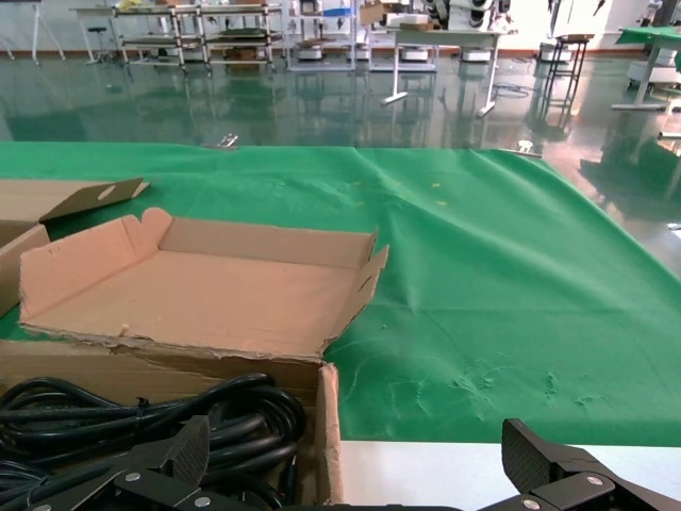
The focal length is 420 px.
Looking at this photo, what's the depth of the surface at column 520, row 163? 65cm
does the surface at column 11, row 226 sit closer to the lens than the surface at column 168, row 423 does
Return a boolean. False
Is the surface at column 403, row 463 or is the surface at column 48, row 63 the farther one from the camera? The surface at column 48, row 63
the depth at the surface at column 220, row 259? 43cm
What depth does the camera see the surface at column 386, row 242 at? 46cm
